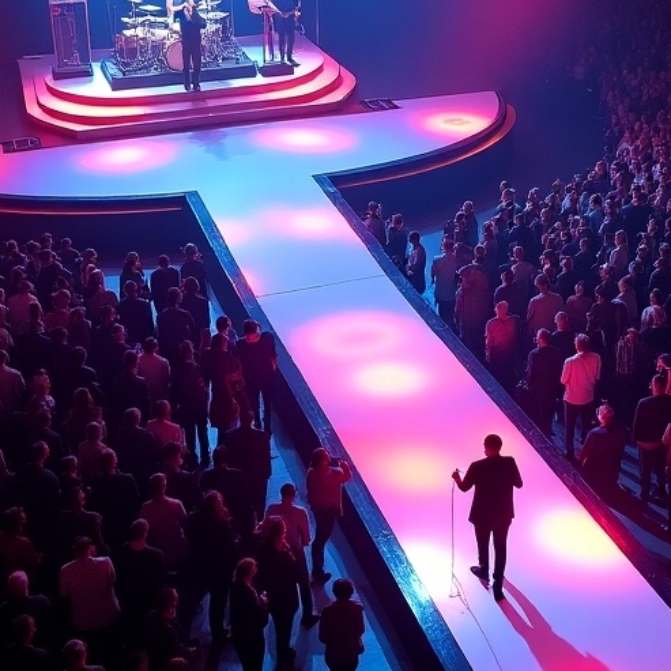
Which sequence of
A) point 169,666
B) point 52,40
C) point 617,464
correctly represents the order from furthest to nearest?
point 52,40 → point 617,464 → point 169,666

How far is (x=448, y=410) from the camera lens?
9.81 m

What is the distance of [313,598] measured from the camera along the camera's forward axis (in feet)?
26.8

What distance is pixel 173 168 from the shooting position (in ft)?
50.7

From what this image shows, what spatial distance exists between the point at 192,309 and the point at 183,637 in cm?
354

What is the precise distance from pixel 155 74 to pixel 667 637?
1319 centimetres

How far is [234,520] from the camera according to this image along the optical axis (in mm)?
7670

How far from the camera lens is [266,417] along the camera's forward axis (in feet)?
32.6

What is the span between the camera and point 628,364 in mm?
9039

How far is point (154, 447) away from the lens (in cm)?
794

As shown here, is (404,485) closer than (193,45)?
Yes

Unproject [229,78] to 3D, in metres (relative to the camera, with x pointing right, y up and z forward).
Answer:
(-1.66, 4.03, 18.32)

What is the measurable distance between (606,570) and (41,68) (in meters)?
14.9

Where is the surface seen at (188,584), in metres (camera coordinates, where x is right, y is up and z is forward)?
(-0.90, -1.53, 7.34)

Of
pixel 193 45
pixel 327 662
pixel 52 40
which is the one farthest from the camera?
pixel 52 40

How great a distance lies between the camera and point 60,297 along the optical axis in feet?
31.2

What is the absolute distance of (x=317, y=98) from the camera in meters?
17.9

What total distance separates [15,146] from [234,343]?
831cm

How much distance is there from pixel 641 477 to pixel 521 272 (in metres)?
2.29

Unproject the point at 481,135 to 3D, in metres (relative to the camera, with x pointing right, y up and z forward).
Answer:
(2.02, 2.77, 16.09)

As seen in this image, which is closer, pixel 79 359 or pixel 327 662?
pixel 327 662

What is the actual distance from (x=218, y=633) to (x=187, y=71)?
12.0 meters

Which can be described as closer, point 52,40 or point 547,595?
point 547,595
